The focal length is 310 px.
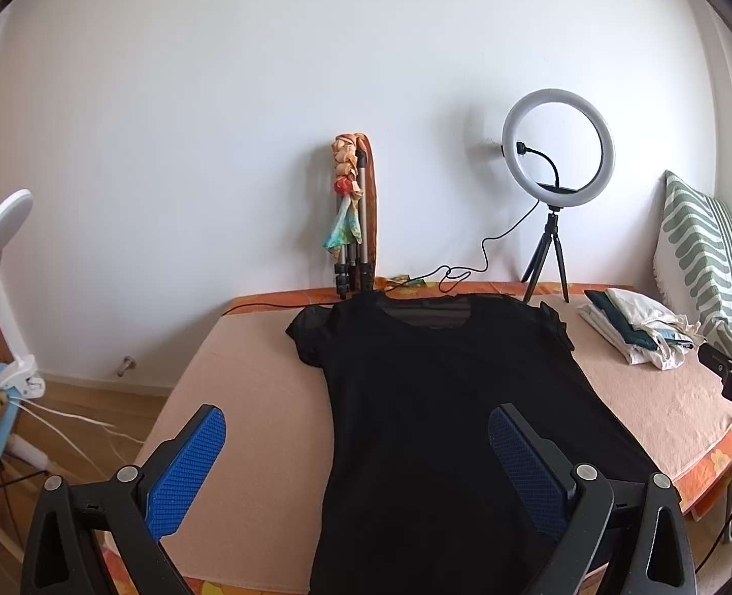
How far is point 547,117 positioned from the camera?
55.2 cm

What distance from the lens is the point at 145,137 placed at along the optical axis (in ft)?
1.750

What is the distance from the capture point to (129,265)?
671 millimetres

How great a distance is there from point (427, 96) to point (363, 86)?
0.134 metres

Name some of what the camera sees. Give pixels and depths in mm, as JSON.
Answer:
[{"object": "bench", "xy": [257, 415], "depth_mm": 367}, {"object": "black T-shirt", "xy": [445, 415], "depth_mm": 351}]

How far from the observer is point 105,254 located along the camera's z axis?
651 millimetres

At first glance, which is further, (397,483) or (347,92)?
(347,92)

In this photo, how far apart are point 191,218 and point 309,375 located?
491 mm

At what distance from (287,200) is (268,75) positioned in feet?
0.953

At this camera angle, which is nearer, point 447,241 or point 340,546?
point 340,546

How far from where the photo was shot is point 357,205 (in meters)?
0.581

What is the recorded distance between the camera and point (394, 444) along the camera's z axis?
31.4 cm

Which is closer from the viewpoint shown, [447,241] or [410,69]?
[410,69]

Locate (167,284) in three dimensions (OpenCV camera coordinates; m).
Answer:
(-0.526, -0.042, 0.703)

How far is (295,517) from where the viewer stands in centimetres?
23.9

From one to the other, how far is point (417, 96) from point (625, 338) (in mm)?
624

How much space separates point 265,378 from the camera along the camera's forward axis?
0.437m

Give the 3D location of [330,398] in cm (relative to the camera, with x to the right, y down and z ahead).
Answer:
(-4.5, 13.0, 38.4)
